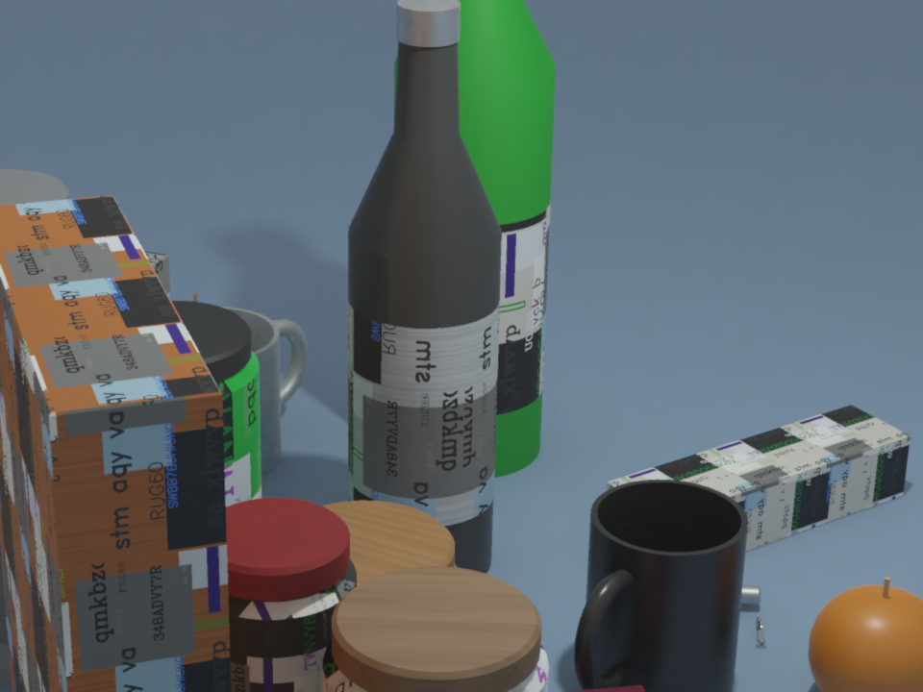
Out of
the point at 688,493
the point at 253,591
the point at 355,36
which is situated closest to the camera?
the point at 253,591

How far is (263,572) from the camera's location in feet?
2.584

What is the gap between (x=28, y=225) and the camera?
774 millimetres

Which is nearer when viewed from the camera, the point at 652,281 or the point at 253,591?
the point at 253,591

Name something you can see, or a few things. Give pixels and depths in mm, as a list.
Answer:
- bottle [426, 304]: 997 mm

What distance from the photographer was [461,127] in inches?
43.10

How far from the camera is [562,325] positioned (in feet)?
4.543

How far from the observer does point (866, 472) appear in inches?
45.14

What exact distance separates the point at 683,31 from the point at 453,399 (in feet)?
3.653

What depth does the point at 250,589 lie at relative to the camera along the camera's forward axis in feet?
2.593

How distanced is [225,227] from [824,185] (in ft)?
1.573

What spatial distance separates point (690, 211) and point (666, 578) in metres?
0.692

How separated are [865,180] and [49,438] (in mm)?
1135

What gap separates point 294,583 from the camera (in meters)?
0.791

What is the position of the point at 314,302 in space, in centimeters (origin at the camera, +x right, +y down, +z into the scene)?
(-10.0, -3.0, 141.1)

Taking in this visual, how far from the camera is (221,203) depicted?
62.34 inches

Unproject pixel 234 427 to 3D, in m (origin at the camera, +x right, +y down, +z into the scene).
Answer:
(-0.114, 0.041, 1.033)

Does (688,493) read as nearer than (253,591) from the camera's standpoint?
No
